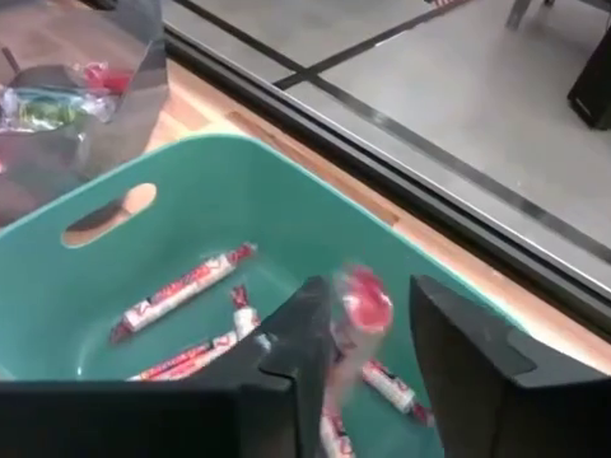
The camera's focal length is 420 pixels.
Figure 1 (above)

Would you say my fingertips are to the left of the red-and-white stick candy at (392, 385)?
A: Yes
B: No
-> A
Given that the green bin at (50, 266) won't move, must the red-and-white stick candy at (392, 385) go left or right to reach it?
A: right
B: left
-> B
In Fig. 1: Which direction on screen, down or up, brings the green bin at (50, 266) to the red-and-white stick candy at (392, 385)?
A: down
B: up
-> A
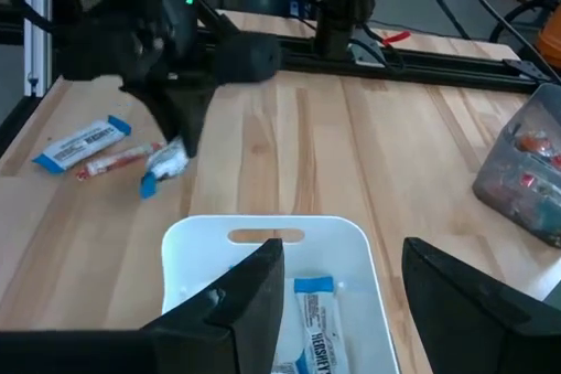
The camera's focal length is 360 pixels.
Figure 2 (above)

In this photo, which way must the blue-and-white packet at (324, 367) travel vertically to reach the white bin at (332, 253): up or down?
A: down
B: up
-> B
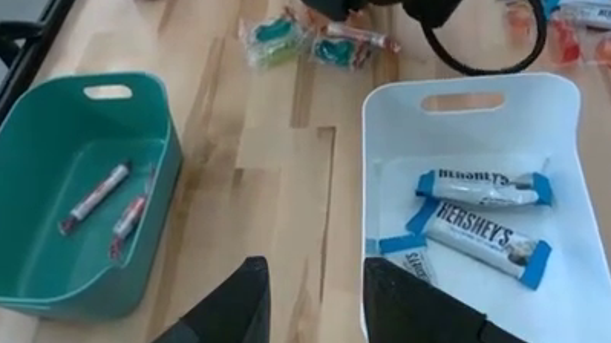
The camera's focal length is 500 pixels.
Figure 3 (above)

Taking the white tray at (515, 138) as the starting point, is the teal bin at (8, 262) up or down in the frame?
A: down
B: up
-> A
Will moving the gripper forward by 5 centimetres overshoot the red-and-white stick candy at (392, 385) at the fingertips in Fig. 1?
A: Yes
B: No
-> B
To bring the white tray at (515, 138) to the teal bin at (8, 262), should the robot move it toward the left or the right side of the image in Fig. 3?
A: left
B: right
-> A
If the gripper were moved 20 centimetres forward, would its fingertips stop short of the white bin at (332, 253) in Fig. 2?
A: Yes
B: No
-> B
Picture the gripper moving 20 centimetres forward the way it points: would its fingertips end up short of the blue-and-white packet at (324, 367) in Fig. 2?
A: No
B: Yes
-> A
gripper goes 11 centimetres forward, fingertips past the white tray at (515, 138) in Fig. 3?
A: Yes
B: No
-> B
